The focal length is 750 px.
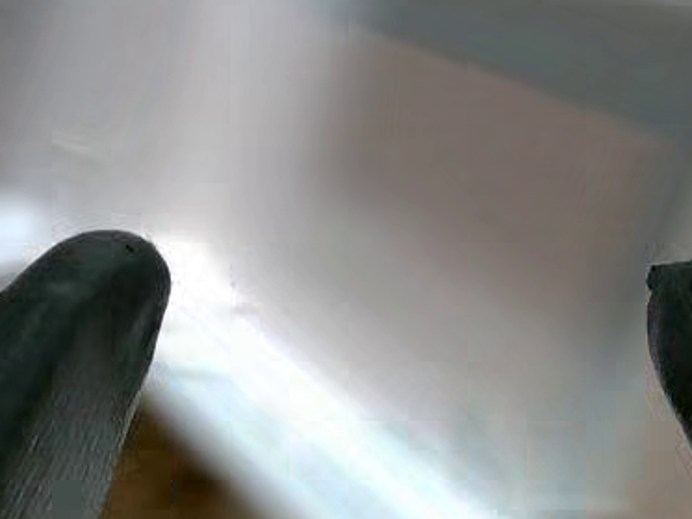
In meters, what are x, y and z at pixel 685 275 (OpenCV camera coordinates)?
(0.043, 0.002, 0.095)

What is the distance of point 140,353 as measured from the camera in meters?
0.09

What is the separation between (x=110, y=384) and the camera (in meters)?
0.08

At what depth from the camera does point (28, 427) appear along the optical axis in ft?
0.21

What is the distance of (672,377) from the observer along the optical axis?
0.10 metres

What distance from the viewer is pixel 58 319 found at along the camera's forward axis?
0.236 ft

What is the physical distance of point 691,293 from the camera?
0.09m

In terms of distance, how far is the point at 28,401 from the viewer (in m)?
0.06

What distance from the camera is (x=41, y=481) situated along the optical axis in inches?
2.58

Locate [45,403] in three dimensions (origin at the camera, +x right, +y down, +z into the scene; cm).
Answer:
(-2.6, 1.2, 6.5)

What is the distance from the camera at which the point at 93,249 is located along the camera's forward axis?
8.6cm
